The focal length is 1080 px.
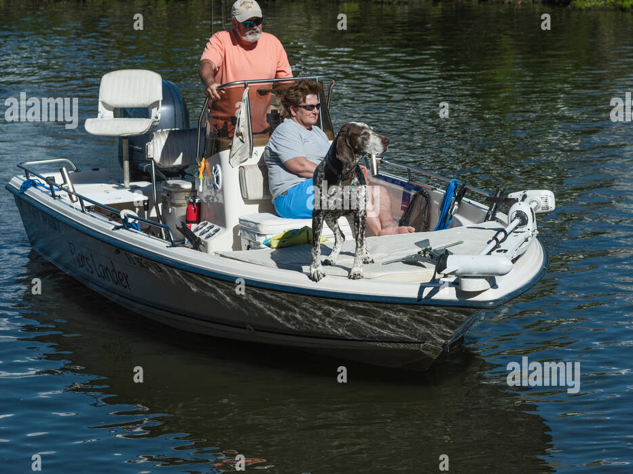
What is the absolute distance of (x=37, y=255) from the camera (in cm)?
1181

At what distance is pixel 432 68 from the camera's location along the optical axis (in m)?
23.9

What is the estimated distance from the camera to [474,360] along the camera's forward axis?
8.80 meters

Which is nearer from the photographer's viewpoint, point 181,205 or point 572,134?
point 181,205

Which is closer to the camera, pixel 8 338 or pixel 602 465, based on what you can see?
pixel 602 465

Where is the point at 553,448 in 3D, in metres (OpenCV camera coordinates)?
(1.61, 1.44, 7.28)

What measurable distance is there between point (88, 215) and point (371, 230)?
2671 mm

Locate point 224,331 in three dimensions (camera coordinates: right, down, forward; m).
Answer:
(-0.76, 0.79, 8.94)

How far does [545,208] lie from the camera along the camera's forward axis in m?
8.52

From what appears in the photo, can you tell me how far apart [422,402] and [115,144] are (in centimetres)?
1027

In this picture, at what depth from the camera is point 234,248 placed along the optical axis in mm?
8958

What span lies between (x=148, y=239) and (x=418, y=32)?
2272 centimetres

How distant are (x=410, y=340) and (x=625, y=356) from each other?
1983 millimetres

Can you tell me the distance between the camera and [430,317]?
25.2 ft

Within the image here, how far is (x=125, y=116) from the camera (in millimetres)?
11083

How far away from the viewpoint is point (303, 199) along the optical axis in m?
8.59

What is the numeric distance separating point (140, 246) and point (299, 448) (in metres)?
2.45

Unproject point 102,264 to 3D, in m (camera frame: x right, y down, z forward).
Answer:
(-1.93, 0.25, 9.81)

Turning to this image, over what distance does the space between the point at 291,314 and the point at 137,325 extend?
214cm

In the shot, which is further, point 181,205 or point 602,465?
point 181,205

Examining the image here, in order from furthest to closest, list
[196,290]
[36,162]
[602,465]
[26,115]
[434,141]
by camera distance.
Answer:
[26,115], [434,141], [36,162], [196,290], [602,465]

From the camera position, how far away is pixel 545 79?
22.2 metres

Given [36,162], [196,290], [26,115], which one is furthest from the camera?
[26,115]
